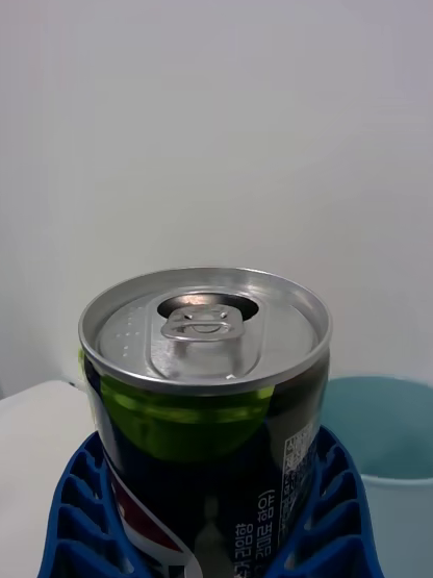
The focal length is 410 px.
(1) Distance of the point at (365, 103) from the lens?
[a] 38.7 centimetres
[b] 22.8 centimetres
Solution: [a]
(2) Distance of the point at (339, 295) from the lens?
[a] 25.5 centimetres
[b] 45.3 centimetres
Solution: [b]
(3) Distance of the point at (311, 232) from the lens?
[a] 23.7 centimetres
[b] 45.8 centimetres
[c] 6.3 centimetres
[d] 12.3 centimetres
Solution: [b]
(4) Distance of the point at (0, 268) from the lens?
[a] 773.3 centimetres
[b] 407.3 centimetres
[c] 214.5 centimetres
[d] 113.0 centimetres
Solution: [d]
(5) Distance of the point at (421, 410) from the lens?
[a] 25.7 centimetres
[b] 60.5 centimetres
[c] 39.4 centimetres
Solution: [c]
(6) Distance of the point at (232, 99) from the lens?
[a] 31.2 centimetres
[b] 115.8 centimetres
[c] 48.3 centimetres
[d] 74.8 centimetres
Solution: [c]
